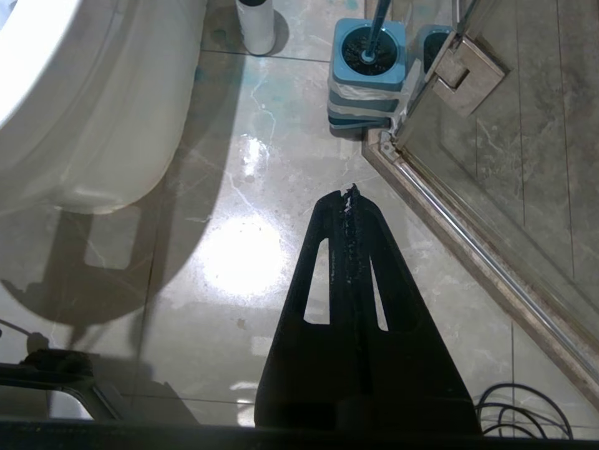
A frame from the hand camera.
Prompt: Depth reading at the white cylinder at (255, 29)? Reply in plain English.
Response: 0.657 metres, roughly.

Prompt: Find the depth of the point at (422, 180). Reply in plain English.
Response: The point at (422, 180) sits about 0.566 metres away.

Prompt: What's the depth to the point at (196, 398)? Reply in plain English.
Response: 0.587 metres from the camera.

